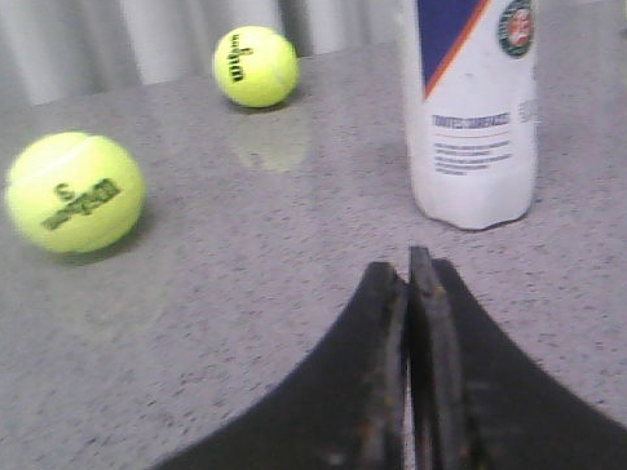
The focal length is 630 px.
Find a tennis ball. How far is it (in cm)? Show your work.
Pixel: (75, 190)
Edges: (74, 132), (74, 251)
Apparent span = 251 - 132 = 119 px
Physical span ≈ 6.4 cm
Depth = focal length * physical span / apparent span = 630 * 6.4 / 119 = 33.9 cm
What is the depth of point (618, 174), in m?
0.394
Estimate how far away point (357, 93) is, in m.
0.555
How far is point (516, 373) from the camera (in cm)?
7.9
